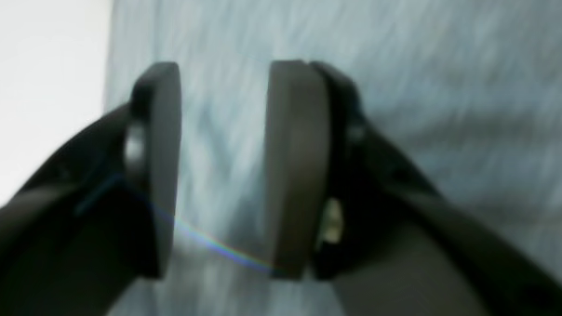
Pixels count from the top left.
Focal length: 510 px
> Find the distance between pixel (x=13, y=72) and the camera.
~8 in
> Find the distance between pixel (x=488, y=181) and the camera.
~9 in
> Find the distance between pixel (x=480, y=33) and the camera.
~10 in
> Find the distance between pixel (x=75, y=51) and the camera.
~8 in
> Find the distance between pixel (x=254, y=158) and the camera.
~9 in
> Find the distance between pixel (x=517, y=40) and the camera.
~10 in
